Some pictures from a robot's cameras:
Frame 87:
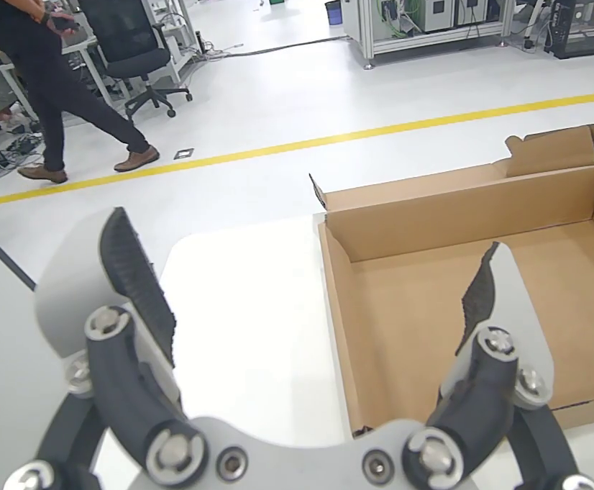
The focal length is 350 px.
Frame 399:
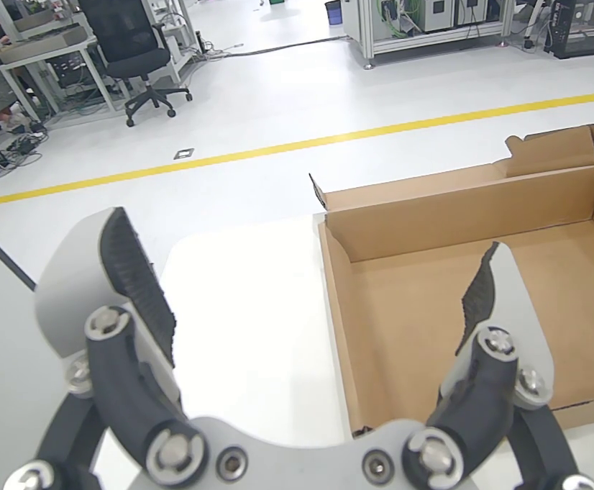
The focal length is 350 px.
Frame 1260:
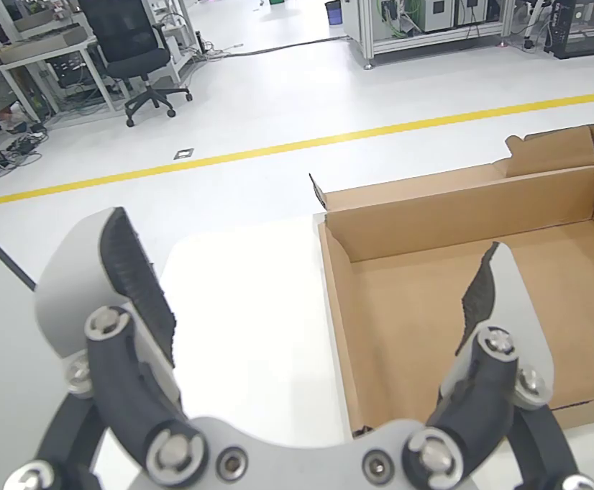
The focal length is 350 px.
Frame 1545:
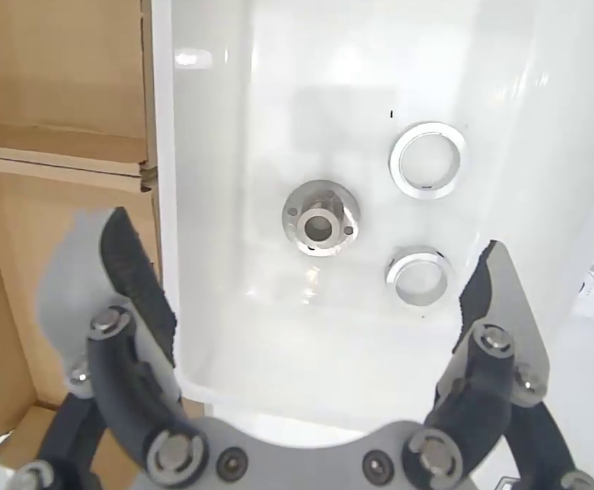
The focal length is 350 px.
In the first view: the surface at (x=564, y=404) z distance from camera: 25 cm
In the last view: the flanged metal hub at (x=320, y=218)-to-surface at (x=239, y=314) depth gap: 7 cm
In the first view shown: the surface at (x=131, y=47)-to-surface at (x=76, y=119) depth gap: 58 cm
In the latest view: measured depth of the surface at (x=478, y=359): 8 cm
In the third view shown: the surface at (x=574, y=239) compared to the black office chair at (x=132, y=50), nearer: the surface at (x=574, y=239)
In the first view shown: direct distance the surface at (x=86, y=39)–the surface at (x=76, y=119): 78 cm
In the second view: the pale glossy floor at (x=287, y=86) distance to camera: 284 cm
